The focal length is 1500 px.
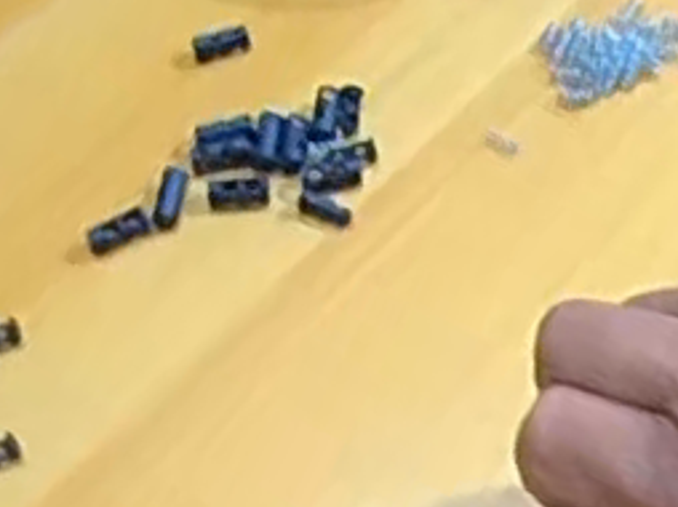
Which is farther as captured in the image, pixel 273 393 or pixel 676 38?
pixel 676 38

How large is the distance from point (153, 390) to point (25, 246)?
0.064 meters

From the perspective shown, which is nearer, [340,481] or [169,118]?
[340,481]

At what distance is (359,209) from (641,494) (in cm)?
17.4

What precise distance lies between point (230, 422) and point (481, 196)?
0.333ft

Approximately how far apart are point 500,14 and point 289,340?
13.3cm

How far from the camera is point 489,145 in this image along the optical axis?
451 millimetres

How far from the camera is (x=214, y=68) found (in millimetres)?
479

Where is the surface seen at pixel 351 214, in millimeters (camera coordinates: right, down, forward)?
(4, -12, 445)

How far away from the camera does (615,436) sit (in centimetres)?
29.7

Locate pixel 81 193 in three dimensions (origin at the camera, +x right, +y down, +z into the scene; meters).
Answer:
(-0.077, -0.018, 0.458)

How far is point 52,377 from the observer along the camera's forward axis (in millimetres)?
422

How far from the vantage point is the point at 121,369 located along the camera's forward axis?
423 mm

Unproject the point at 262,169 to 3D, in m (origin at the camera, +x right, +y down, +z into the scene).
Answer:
(-0.023, -0.025, 0.453)

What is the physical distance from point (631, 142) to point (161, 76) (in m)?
0.150

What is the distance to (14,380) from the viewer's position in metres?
0.423

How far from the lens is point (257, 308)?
431 mm

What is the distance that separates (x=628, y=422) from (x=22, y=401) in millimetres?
189

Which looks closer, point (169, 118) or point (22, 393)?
point (22, 393)

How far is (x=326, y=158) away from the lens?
1.492ft

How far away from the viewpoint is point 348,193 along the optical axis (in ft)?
1.473
